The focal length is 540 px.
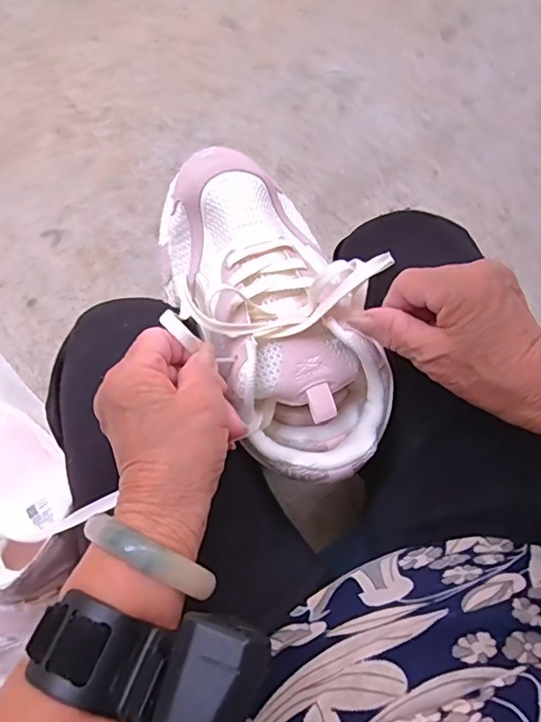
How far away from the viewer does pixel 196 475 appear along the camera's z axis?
252 millimetres

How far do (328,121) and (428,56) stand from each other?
0.215 meters

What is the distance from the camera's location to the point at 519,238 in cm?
85.4

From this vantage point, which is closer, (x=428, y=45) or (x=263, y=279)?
(x=263, y=279)

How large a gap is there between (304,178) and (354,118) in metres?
0.140

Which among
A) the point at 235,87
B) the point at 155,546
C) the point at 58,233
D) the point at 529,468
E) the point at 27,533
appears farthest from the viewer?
the point at 235,87

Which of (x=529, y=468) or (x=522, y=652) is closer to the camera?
(x=522, y=652)

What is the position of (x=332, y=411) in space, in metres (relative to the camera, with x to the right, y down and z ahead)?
(0.039, 0.032, 0.348)

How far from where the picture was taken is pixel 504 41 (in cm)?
95.2

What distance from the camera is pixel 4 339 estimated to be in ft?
2.598

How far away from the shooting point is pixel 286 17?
0.967m

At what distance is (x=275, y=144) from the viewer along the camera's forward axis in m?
0.891

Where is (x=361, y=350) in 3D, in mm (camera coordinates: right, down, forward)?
(56, -6, 334)

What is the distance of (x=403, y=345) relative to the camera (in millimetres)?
301

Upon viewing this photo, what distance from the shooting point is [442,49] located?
36.91 inches

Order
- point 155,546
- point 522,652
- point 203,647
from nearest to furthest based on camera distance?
point 203,647, point 155,546, point 522,652

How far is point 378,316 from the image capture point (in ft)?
1.026

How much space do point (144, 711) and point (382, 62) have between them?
0.996 m

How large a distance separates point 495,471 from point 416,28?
0.888 meters

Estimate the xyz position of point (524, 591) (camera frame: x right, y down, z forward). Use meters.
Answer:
(0.132, 0.119, 0.282)

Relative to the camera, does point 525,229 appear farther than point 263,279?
Yes

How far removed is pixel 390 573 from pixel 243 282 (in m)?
0.199

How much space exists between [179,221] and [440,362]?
204mm
